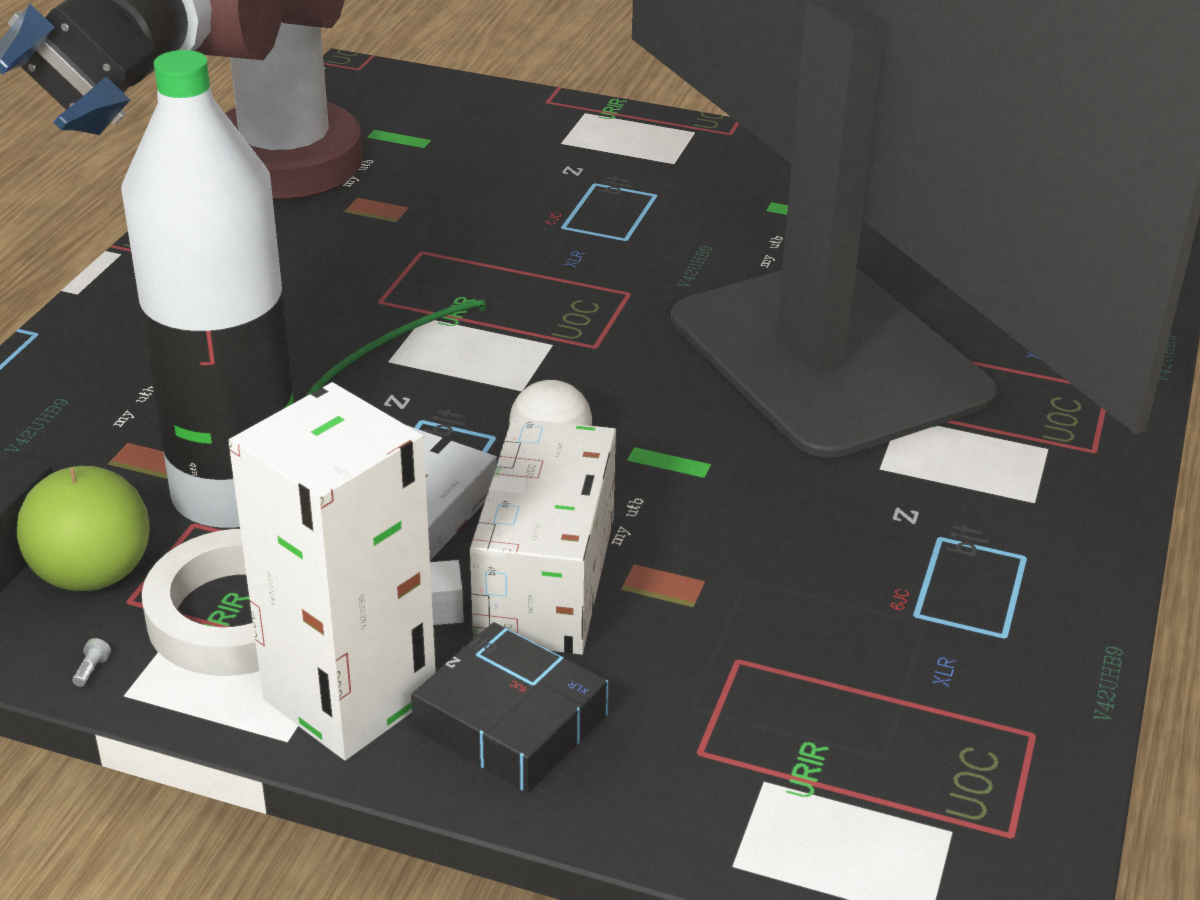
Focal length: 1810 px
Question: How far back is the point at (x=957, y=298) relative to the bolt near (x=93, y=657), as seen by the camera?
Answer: 357 mm

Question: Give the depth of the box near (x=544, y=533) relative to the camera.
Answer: 1074 mm

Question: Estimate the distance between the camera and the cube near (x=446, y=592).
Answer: 1105 mm

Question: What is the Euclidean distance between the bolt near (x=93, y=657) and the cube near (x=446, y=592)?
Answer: 213 mm

